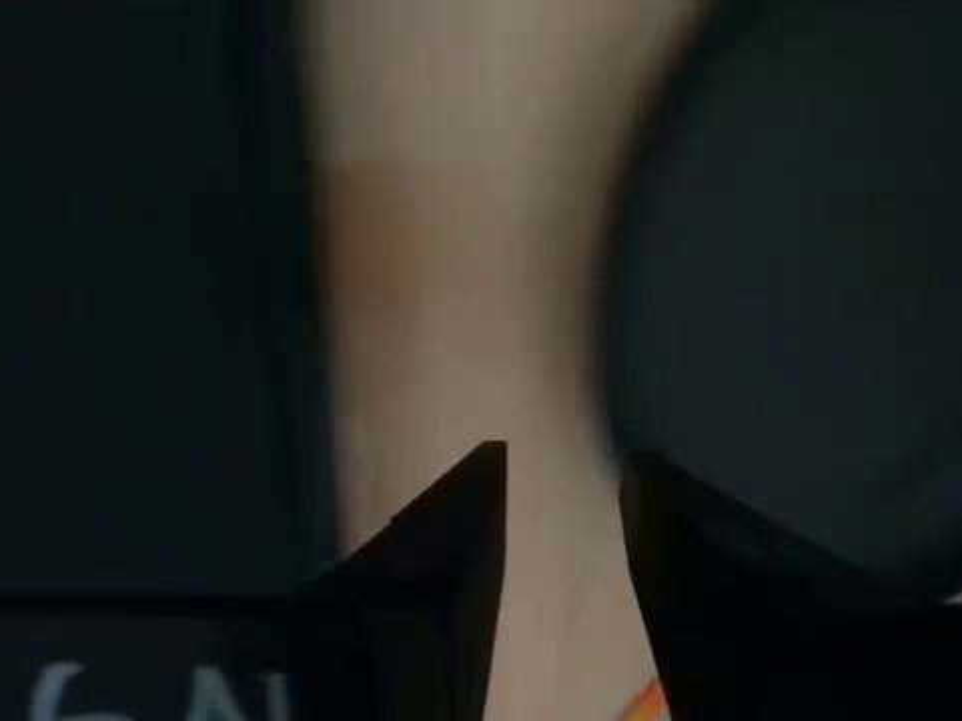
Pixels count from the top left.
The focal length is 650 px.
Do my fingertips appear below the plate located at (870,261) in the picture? yes
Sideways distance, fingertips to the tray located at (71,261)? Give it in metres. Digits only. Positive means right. -0.114
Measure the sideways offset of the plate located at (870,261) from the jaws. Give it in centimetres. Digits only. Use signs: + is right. +10.8
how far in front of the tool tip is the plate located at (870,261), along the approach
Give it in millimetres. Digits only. 118
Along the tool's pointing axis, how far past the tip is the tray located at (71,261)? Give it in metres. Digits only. 0.052
